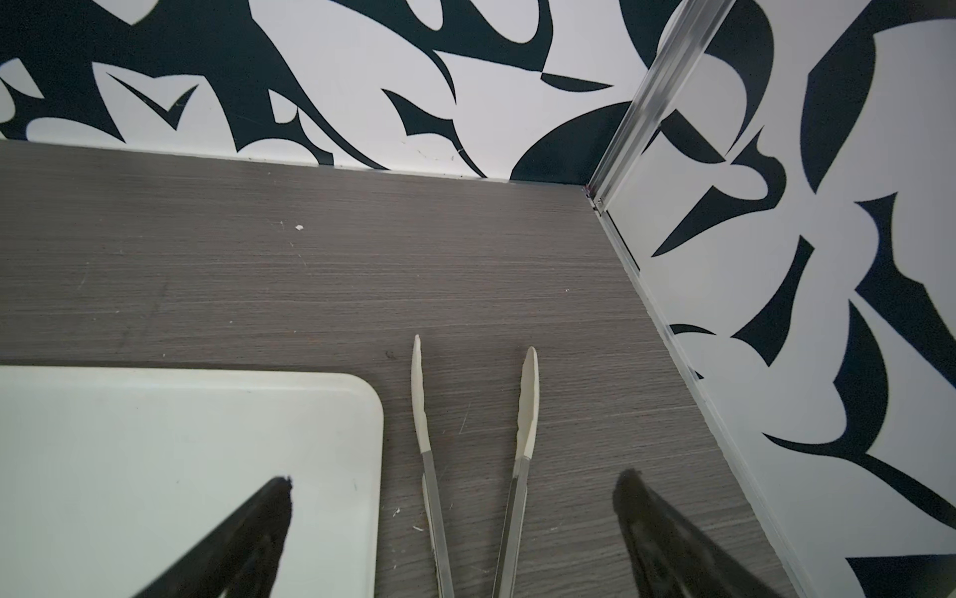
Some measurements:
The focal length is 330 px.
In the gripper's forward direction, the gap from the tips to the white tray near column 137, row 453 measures 98 mm.
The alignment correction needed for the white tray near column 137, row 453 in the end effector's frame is 212 mm to the left and 98 mm down.
